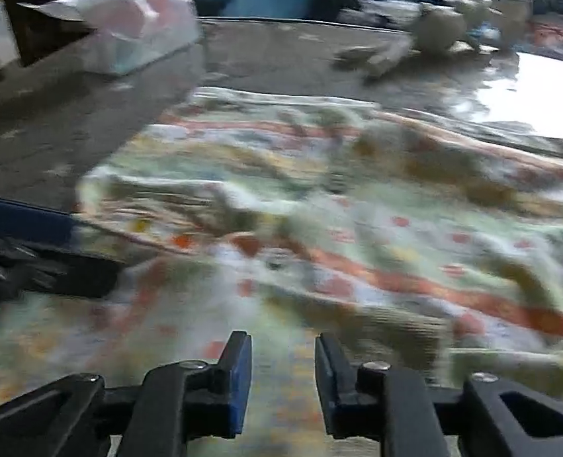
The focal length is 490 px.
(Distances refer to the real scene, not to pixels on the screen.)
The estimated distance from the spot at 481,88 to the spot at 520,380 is thirty centimetres.
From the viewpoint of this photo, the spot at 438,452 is six centimetres away.
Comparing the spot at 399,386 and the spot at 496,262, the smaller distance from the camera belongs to the spot at 399,386.
